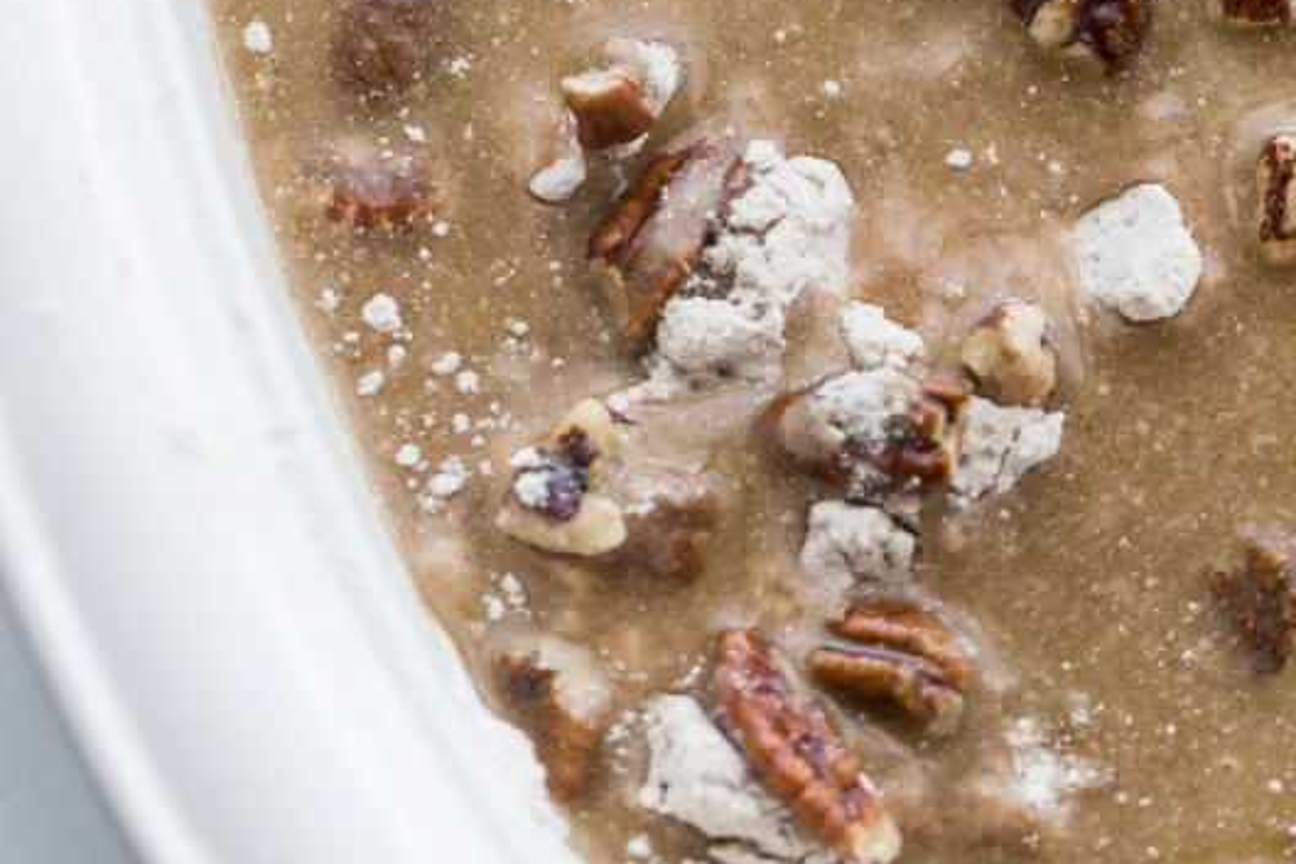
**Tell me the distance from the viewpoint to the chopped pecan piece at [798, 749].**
16.7 inches

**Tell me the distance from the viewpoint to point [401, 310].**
17.2 inches

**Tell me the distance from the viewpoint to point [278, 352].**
17.1 inches

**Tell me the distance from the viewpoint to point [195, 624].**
16.4 inches

